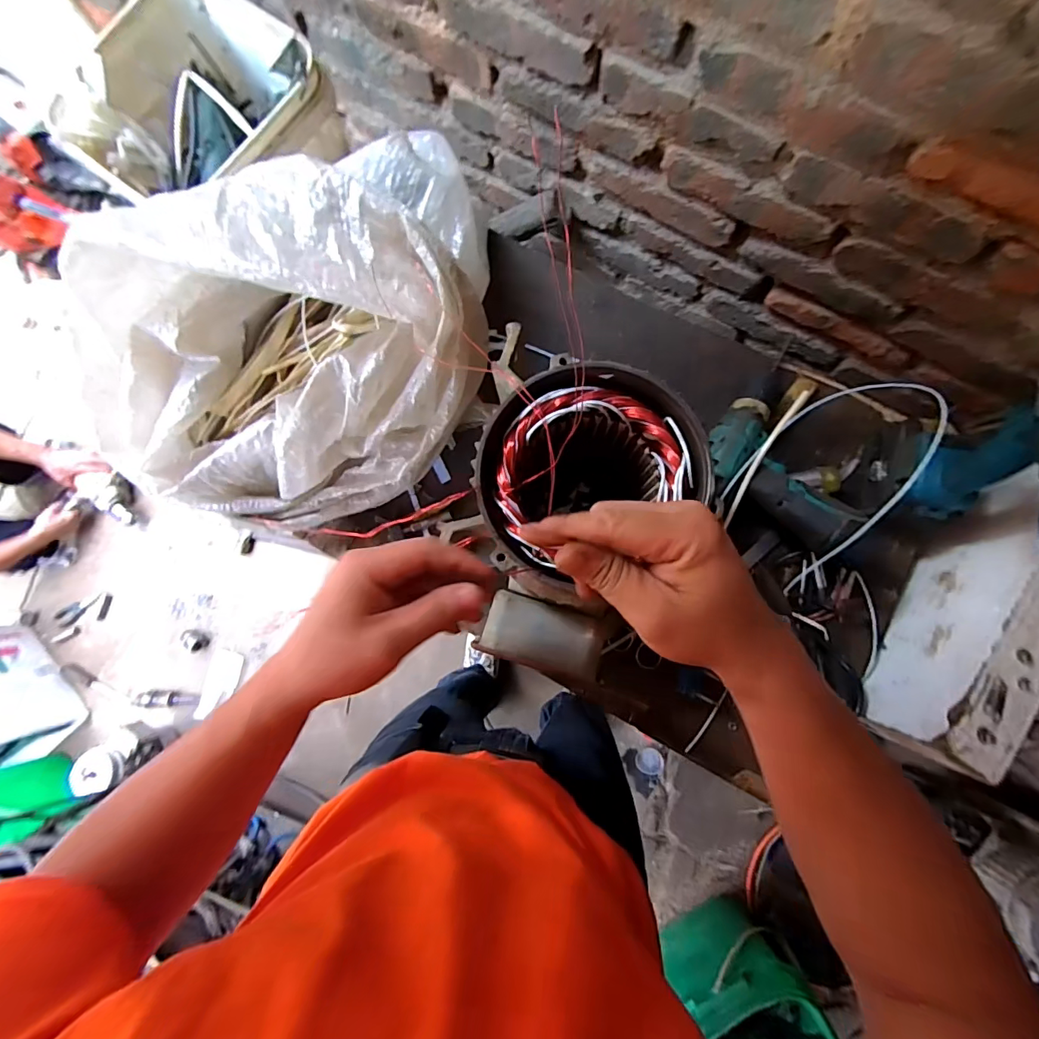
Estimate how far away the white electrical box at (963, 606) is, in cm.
48.7
